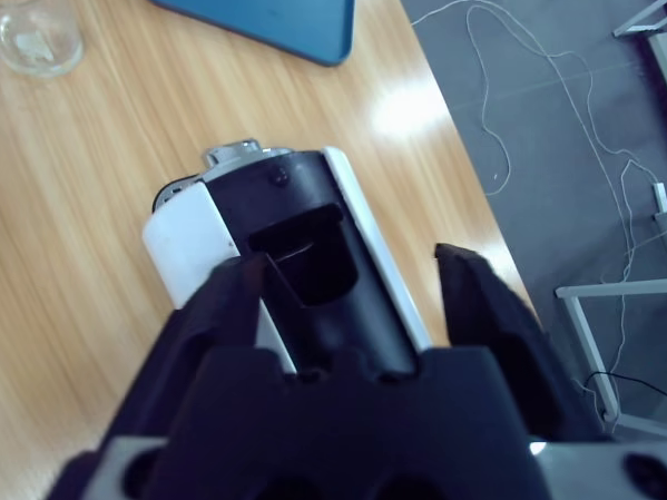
depth to the spot at pixel column 67, row 352 (cm): 26.6
the spot at pixel column 119, row 275 depth value (cm): 29.1
nearer item, the spot at pixel column 476, row 108 vs the spot at pixel column 295, row 168: spot at pixel column 295, row 168
the spot at pixel column 0, row 209 camera range (cm): 26.9
the spot at pixel column 86, row 322 depth from viewpoint (cm): 27.5
depth to the spot at pixel column 133, row 250 (cm): 29.9
